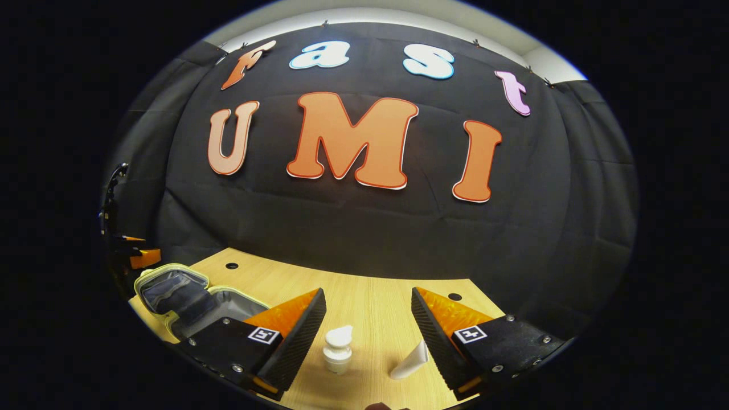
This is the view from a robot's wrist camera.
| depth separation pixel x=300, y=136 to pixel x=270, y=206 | 7.4 cm |
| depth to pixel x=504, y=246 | 55.6 cm |
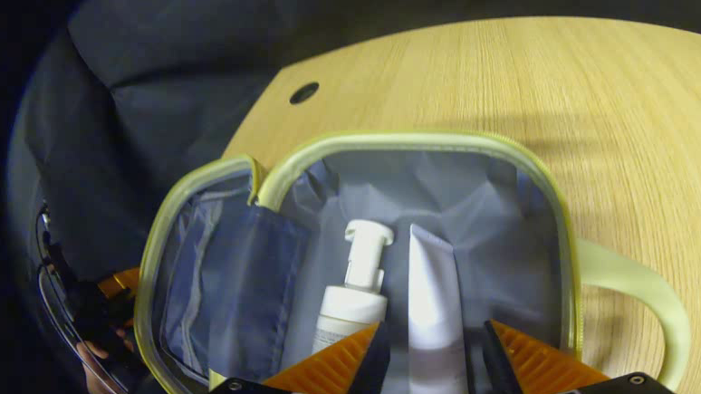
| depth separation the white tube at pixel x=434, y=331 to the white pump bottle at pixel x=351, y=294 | 3.1 cm |
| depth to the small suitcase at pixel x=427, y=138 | 17.5 cm |
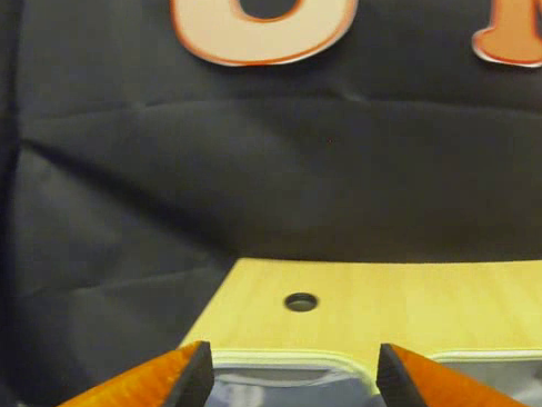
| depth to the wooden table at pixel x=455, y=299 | 52.0 cm |
